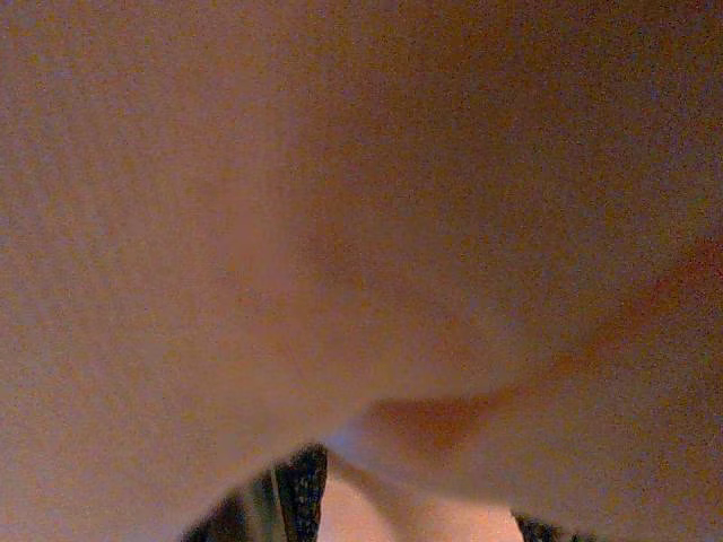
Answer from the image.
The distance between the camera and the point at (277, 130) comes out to 5.3 centimetres.
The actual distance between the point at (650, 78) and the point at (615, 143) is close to 0.6 centimetres.
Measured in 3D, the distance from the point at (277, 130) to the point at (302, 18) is 1.8 centimetres.
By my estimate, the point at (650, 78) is 4.2 centimetres from the camera.
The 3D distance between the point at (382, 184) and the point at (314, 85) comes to 1.0 centimetres.
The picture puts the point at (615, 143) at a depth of 4.4 centimetres.
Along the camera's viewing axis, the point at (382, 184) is 4.1 centimetres out.
